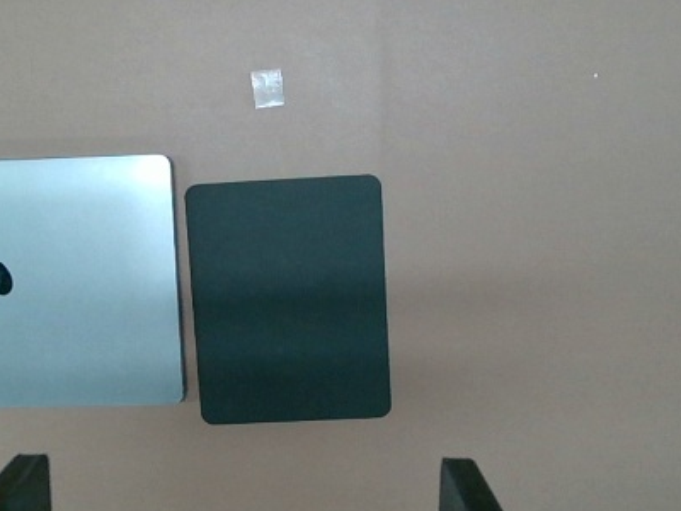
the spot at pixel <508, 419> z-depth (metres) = 0.578
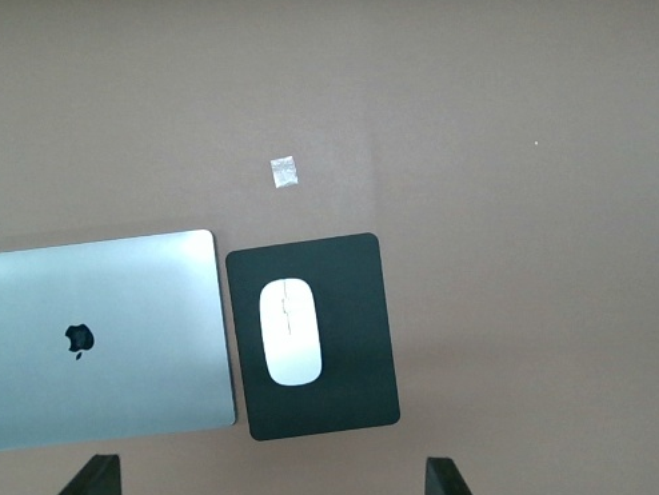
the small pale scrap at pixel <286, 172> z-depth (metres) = 0.543
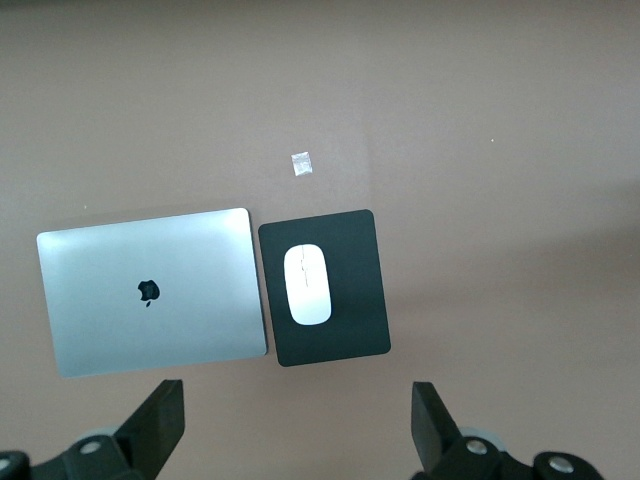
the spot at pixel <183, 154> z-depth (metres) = 0.537
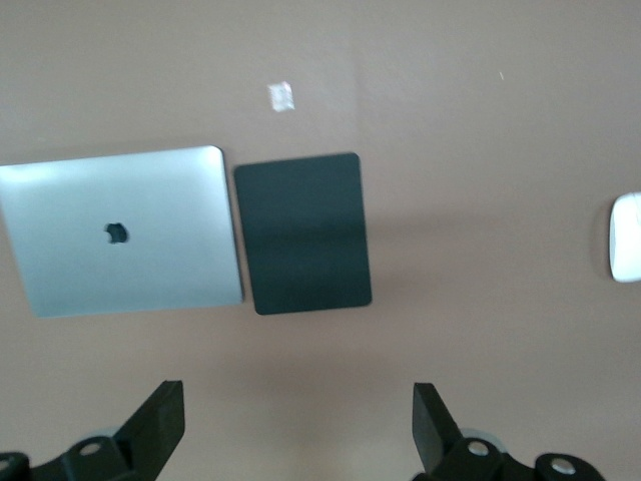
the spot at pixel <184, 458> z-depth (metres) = 0.604
